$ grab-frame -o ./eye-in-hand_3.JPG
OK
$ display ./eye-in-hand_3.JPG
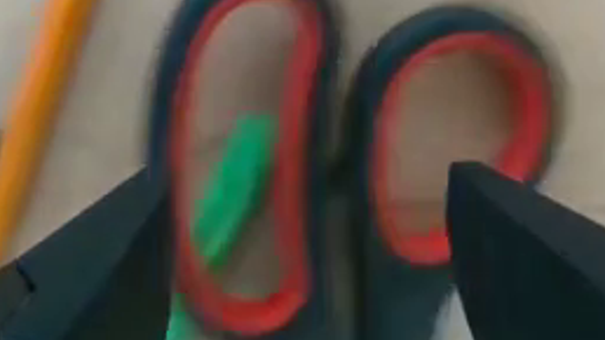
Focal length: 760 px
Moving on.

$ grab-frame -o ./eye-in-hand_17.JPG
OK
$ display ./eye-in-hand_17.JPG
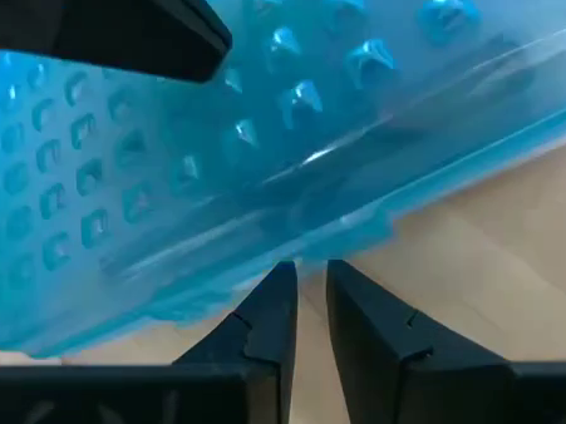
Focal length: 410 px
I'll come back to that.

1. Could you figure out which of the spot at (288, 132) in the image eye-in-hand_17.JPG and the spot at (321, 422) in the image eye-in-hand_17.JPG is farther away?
The farther one is the spot at (321, 422) in the image eye-in-hand_17.JPG.
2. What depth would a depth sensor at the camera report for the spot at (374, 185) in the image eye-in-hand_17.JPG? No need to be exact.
Its depth is about 10 centimeters.
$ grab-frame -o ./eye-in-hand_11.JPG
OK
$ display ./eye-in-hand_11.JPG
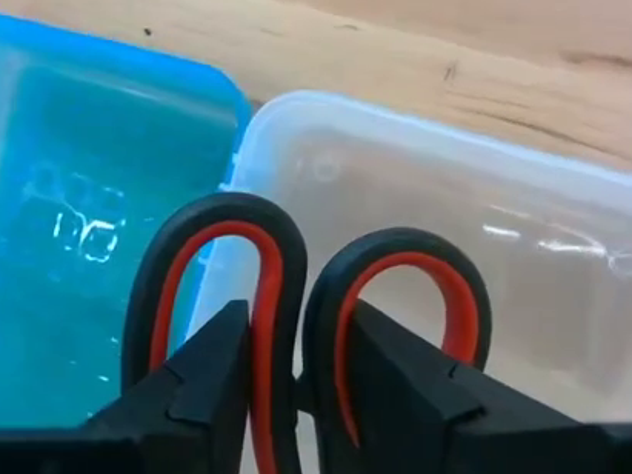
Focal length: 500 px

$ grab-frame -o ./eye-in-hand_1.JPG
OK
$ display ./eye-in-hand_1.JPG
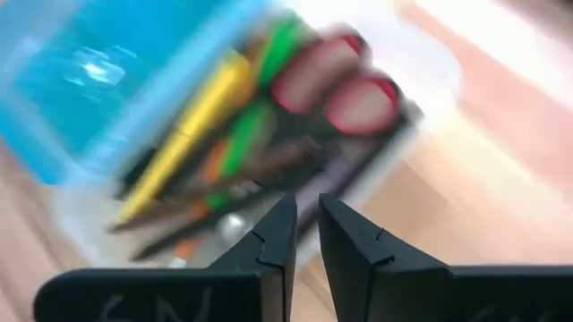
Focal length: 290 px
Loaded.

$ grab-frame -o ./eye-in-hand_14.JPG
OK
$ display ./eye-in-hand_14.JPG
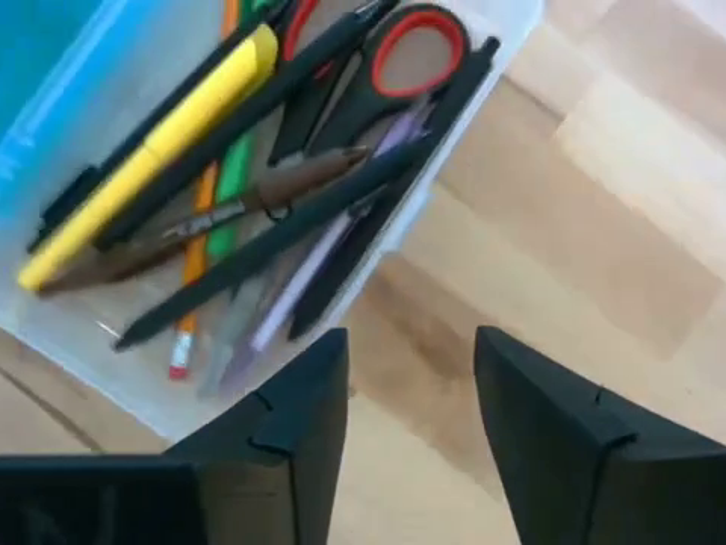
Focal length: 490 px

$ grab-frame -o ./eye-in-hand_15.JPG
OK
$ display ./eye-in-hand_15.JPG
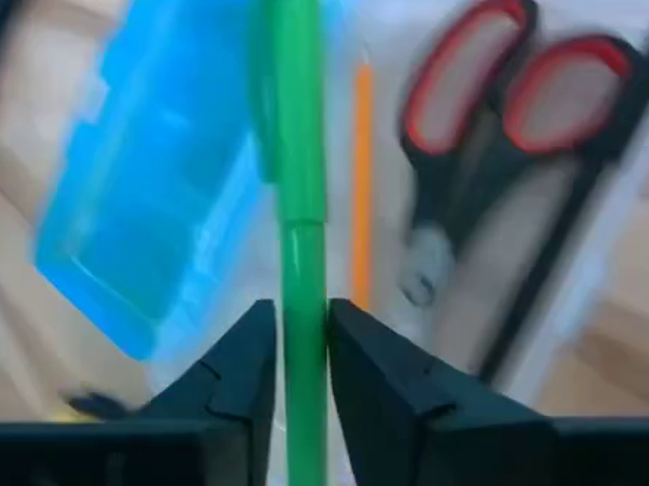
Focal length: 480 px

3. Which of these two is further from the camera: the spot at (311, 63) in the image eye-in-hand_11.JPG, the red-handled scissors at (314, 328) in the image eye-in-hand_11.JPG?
the spot at (311, 63) in the image eye-in-hand_11.JPG
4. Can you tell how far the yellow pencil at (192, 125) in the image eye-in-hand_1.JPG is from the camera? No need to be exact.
I'd estimate 18 centimeters.
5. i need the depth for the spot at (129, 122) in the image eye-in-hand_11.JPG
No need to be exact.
19 centimeters from the camera.
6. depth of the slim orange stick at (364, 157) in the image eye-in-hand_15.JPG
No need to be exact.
Roughly 21 centimeters from the viewpoint.
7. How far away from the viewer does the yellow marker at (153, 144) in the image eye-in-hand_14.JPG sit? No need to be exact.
The yellow marker at (153, 144) in the image eye-in-hand_14.JPG sits about 19 centimeters away.
